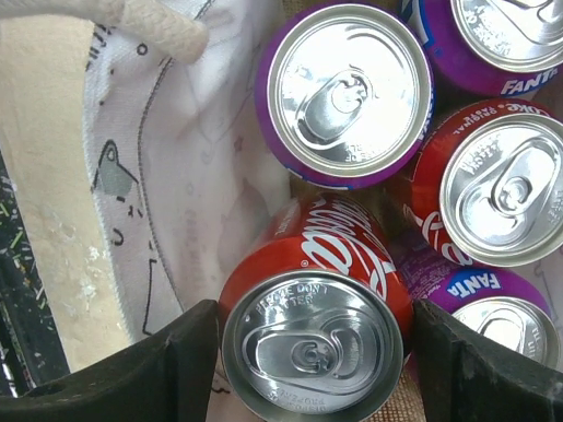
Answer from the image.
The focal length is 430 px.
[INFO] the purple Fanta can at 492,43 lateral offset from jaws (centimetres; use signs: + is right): 5.7
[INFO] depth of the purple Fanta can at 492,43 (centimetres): 13.8
